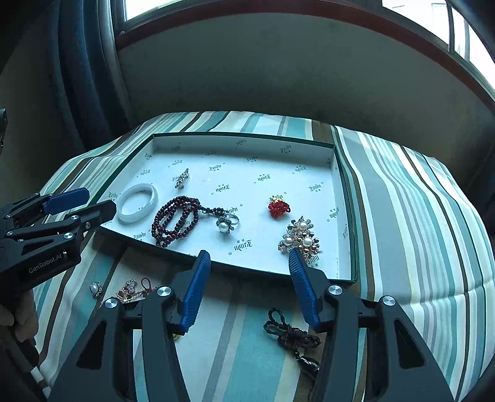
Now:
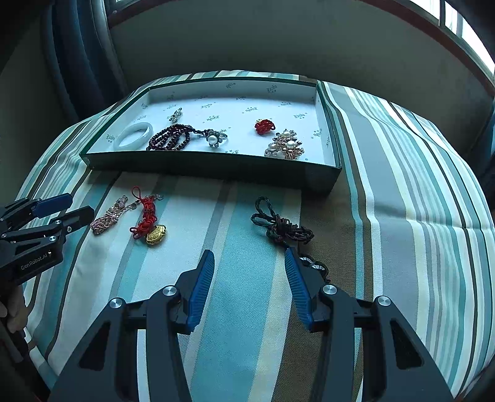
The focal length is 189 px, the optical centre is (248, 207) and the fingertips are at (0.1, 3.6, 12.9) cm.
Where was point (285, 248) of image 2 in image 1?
[294, 353]
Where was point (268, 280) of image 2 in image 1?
[276, 377]
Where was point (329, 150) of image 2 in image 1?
[345, 244]
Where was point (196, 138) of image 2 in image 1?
[205, 217]
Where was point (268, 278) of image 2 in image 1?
[276, 375]
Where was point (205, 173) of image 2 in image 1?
[217, 273]
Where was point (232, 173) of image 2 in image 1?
[245, 278]
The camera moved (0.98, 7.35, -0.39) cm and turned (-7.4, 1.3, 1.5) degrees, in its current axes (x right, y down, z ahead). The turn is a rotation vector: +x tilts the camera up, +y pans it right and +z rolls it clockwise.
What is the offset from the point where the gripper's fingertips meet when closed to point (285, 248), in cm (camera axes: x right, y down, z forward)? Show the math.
Match in image 1: (294, 353)
Lens distortion: too large to triangulate
Estimated depth ≈ 14.4 cm
Right of the camera = (x - centre x) · depth / focal length = (285 - 248) · 14.4 / 189 = 2.8 cm
Down from the camera = (y - centre y) · depth / focal length = (248 - 207) · 14.4 / 189 = 3.1 cm
From the fingertips = (right, down, depth) - fingertips = (2.8, 3.1, 14.4) - (0.1, 3.6, 12.9) = (2.7, -0.5, 1.5) cm
Would the fingertips close on that exact spot? no
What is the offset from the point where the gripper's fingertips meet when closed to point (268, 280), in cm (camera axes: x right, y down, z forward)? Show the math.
Match in image 1: (276, 377)
Lens distortion: too large to triangulate
Estimated depth ≈ 13.1 cm
Right of the camera ≈ 1.4 cm
Down from the camera ≈ 5.3 cm
From the fingertips = (right, down, depth) - fingertips = (1.4, 5.3, 13.1) - (0.1, 3.6, 12.9) = (1.3, 1.7, 0.2) cm
Would the fingertips close on that exact spot? maybe
